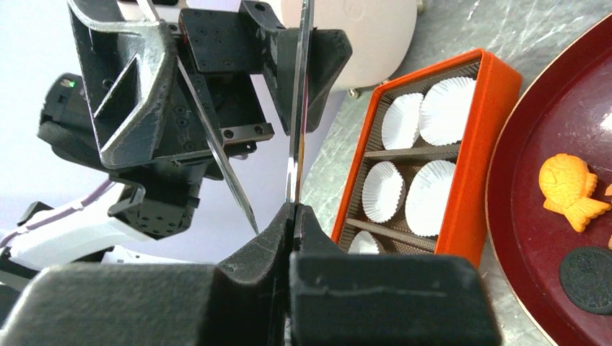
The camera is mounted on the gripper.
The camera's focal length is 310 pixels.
> Please find the distance between the dark round at (585, 268) and the gripper's fingertips. Use cm.
21.6
